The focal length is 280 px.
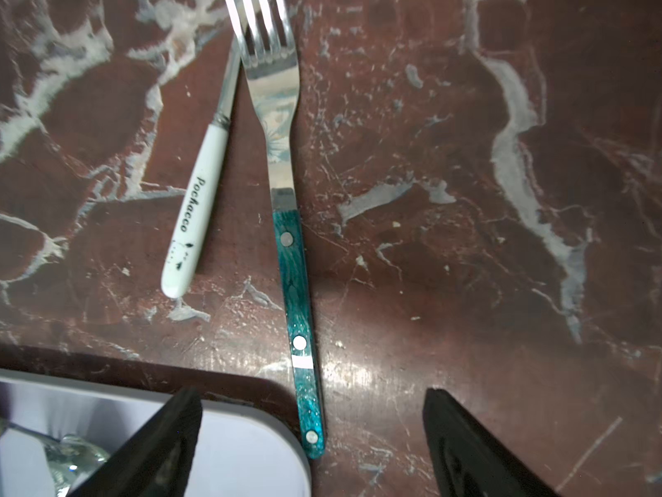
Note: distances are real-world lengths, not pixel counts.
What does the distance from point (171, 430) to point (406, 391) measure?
0.340ft

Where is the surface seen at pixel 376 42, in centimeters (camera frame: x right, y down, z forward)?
(1.9, -8.1, 11.8)

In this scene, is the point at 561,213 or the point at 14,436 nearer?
the point at 561,213

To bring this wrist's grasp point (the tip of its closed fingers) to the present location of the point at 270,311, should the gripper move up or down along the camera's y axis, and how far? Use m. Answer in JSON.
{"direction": "up", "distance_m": 0.019}

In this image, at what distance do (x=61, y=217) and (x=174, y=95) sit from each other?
96 mm

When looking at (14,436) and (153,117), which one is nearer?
(153,117)

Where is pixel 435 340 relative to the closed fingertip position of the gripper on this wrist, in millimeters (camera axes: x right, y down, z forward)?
(54, -10, 37)

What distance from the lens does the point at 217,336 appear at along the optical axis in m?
0.15

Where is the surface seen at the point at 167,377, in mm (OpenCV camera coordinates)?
(-95, 69, 154)

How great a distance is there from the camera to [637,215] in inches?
4.59

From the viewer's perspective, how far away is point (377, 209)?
0.419ft

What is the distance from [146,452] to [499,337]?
0.14m

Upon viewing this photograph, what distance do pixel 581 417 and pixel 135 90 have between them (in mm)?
251

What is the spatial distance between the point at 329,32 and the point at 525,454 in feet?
0.64

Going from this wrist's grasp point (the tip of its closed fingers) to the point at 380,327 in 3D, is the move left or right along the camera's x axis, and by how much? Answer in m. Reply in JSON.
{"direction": "right", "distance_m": 0.030}

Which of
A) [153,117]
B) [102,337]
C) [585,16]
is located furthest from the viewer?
[102,337]

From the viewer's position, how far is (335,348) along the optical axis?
0.14 metres

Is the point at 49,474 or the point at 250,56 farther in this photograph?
the point at 49,474

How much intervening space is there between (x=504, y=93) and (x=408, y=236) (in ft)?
0.21

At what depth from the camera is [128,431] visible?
0.525ft

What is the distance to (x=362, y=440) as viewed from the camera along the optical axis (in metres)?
0.14

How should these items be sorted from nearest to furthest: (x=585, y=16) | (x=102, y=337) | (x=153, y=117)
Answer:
(x=585, y=16)
(x=153, y=117)
(x=102, y=337)

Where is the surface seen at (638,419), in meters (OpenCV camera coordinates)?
(0.127, 0.066, 0.127)

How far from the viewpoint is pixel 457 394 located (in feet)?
0.44

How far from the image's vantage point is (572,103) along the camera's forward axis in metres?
0.11

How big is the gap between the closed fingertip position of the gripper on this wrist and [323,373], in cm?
4.7

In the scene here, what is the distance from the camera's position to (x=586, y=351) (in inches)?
4.94
